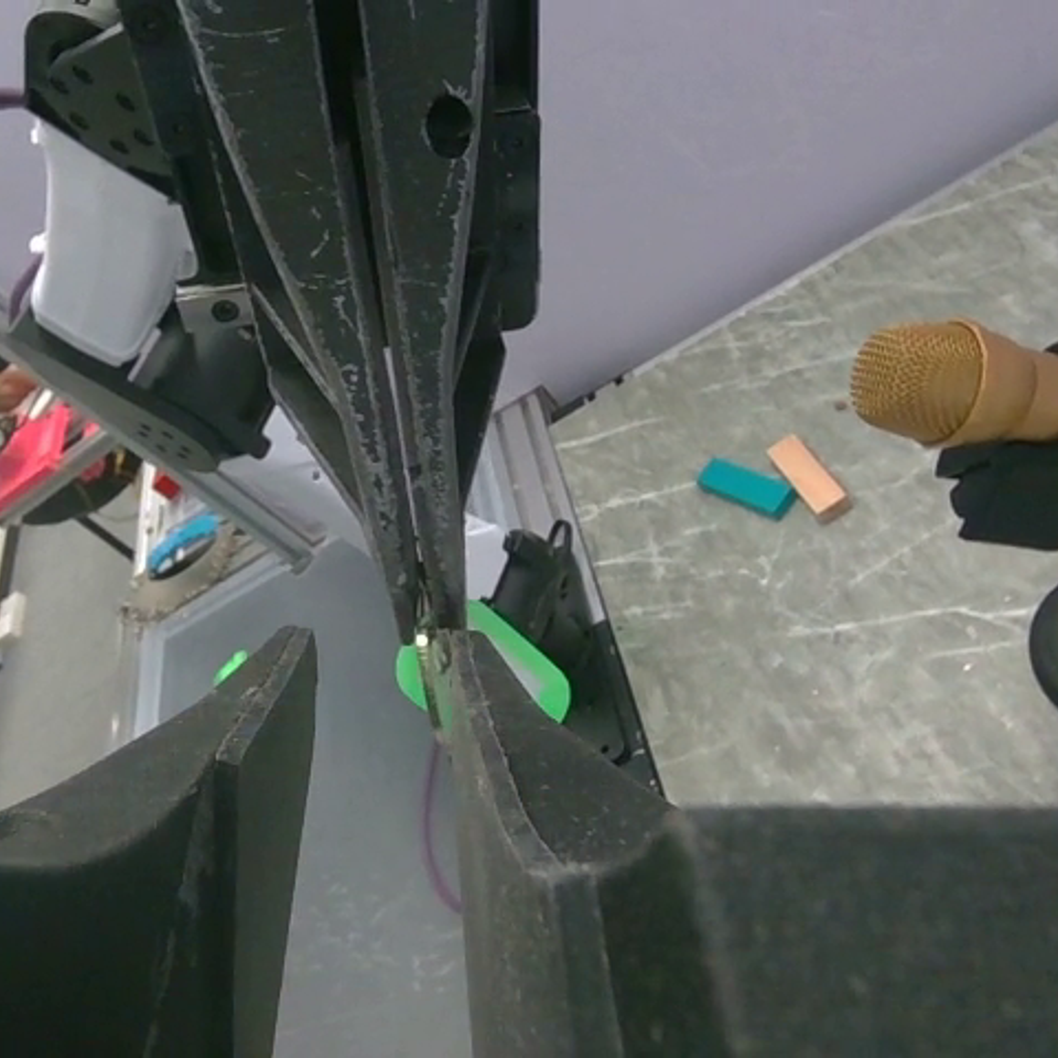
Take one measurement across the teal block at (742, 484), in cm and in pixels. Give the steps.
True size ≈ 7.0 cm
Endpoints: (706, 469), (789, 504)
Apparent size = sqrt((789 - 706)^2 + (504 - 469)^2) = 90 px
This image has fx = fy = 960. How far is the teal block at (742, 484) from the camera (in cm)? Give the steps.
Distance = focal length * true size / apparent size = 960 * 7.0 / 90 = 74.7 cm
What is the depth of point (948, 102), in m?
0.76
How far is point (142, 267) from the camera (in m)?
0.41
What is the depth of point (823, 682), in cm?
62.4
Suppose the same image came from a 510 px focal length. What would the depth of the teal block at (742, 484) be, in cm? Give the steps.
Distance = focal length * true size / apparent size = 510 * 7.0 / 90 = 39.7 cm
